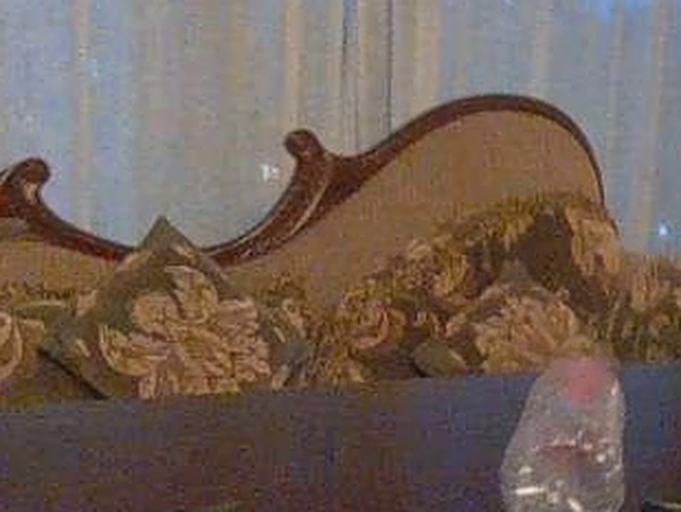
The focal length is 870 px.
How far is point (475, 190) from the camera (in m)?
2.017
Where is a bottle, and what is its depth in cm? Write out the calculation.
Pixel: (563, 462)
Edge pixels: (508, 448), (622, 448)
Span in the image = 622 - 508 = 114 px
Actual span ≈ 5.9 cm
Distance from the camera = focal length * actual span / span in the image = 870 * 5.9 / 114 = 45.0 cm
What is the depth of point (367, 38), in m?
2.597
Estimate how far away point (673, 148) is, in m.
3.084
